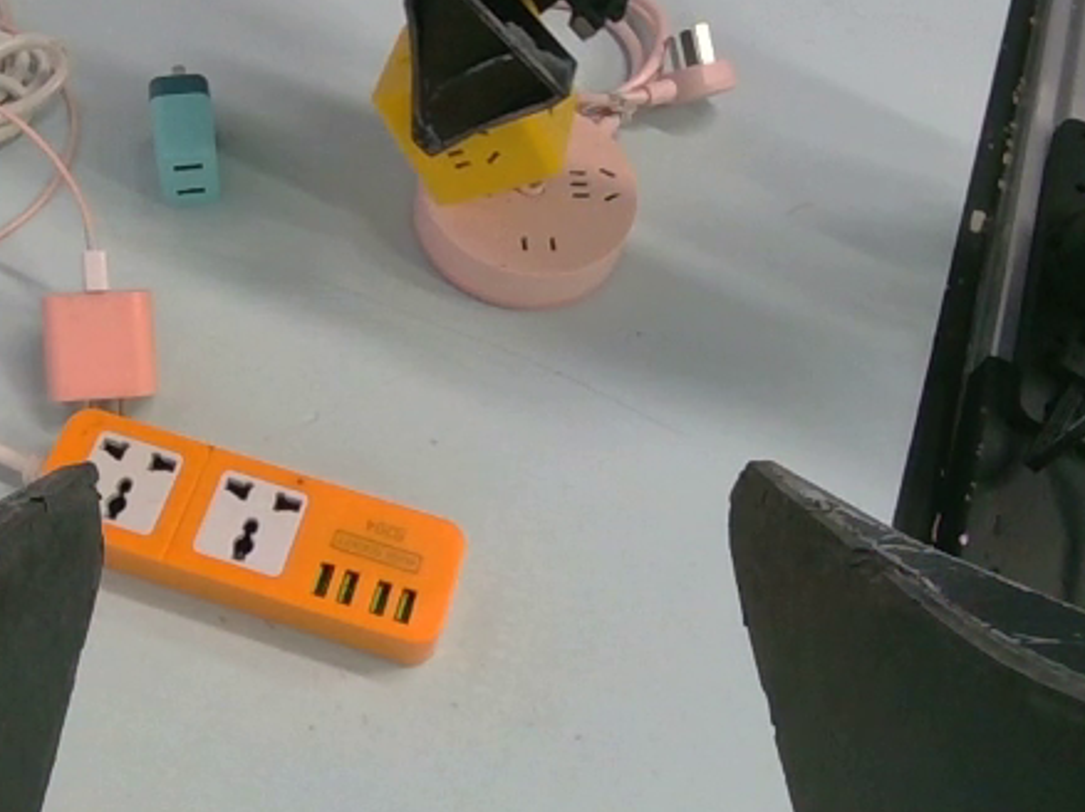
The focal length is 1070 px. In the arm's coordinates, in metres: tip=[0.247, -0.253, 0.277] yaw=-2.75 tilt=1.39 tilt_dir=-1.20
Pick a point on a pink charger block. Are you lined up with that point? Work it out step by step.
Pink charger block: at (92, 325)
Where the gripper would land if lowered vertically: (354, 776)
Offset right in the picture ~ -0.108 m
Offset up in the picture ~ 0.159 m
Picture right, in the arm's axes = (cos(yaw), sin(yaw)) = (cos(-2.75), sin(-2.75)) = (-0.924, -0.382)
Picture up, in the arm's axes = (-sin(yaw), cos(yaw)) = (0.382, -0.924)
Move = offset right * picture right + offset up * picture up = -0.108 * (-0.924, -0.382) + 0.159 * (0.382, -0.924) = (0.161, -0.106) m
Target = tip + move = (0.247, -0.253) + (0.161, -0.106) = (0.408, -0.359) m
Length of the move = sqrt(0.161**2 + (-0.106)**2) = 0.193 m
Lined up (within 0.02 m)? 0.193 >= 0.02, so no
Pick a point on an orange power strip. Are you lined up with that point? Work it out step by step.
Orange power strip: at (239, 531)
Where the gripper would land if lowered vertically: (354, 776)
Offset right in the picture ~ -0.046 m
Offset up in the picture ~ 0.081 m
Picture right, in the arm's axes = (cos(yaw), sin(yaw)) = (cos(-2.75), sin(-2.75)) = (-0.924, -0.382)
Picture up, in the arm's axes = (-sin(yaw), cos(yaw)) = (0.382, -0.924)
Move = offset right * picture right + offset up * picture up = -0.046 * (-0.924, -0.382) + 0.081 * (0.382, -0.924) = (0.073, -0.057) m
Target = tip + move = (0.247, -0.253) + (0.073, -0.057) = (0.320, -0.310) m
Length of the move = sqrt(0.073**2 + (-0.057)**2) = 0.093 m
Lined up (within 0.02 m)? 0.093 >= 0.02, so no
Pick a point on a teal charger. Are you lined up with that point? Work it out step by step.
Teal charger: at (182, 105)
Where the gripper would land if lowered vertically: (354, 776)
Offset right in the picture ~ -0.086 m
Offset up in the picture ~ 0.270 m
Picture right, in the arm's axes = (cos(yaw), sin(yaw)) = (cos(-2.75), sin(-2.75)) = (-0.924, -0.382)
Picture up, in the arm's axes = (-sin(yaw), cos(yaw)) = (0.382, -0.924)
Move = offset right * picture right + offset up * picture up = -0.086 * (-0.924, -0.382) + 0.270 * (0.382, -0.924) = (0.183, -0.217) m
Target = tip + move = (0.247, -0.253) + (0.183, -0.217) = (0.430, -0.470) m
Length of the move = sqrt(0.183**2 + (-0.217)**2) = 0.284 m
Lined up (within 0.02 m)? 0.284 >= 0.02, so no
